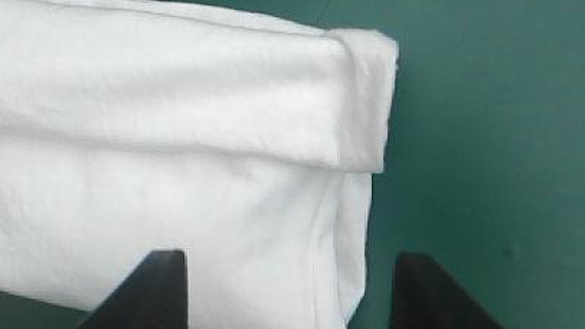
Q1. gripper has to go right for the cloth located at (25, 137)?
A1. No.

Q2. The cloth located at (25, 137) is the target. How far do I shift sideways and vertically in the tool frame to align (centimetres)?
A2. 9.8 to the left; 3.0 down

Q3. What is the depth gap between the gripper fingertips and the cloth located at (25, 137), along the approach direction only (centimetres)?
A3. 14.6

